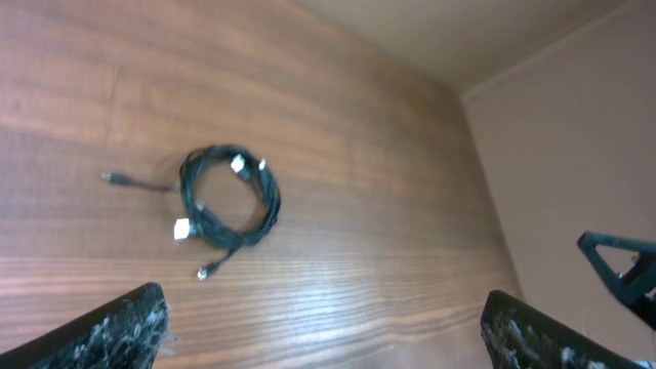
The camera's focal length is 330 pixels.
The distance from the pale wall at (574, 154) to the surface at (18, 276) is 107.3 cm.
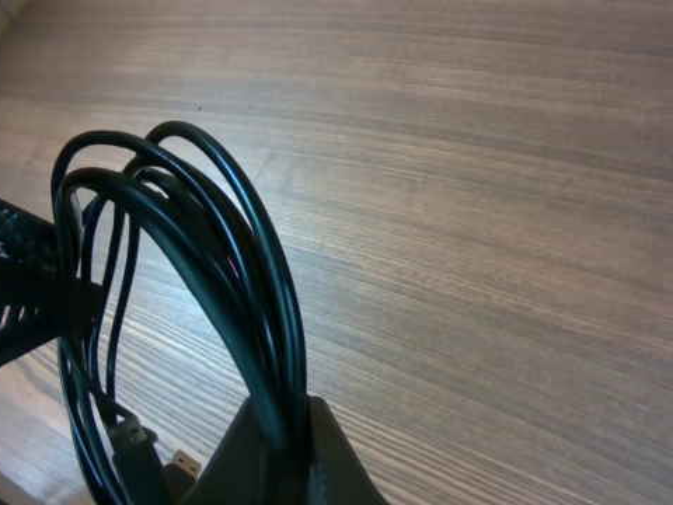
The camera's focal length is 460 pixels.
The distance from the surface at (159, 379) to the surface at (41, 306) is 34.4 cm.
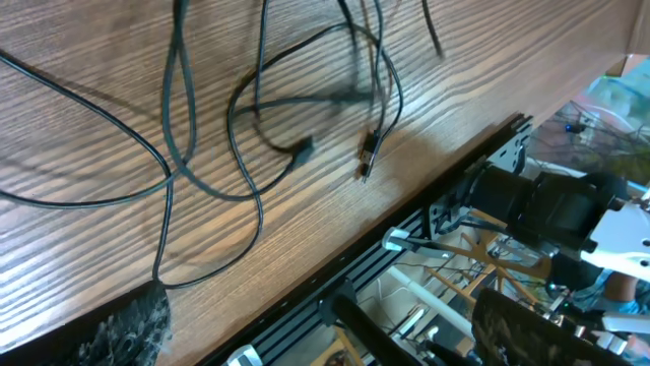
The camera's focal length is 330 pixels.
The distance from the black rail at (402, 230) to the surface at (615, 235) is 20.4 cm.
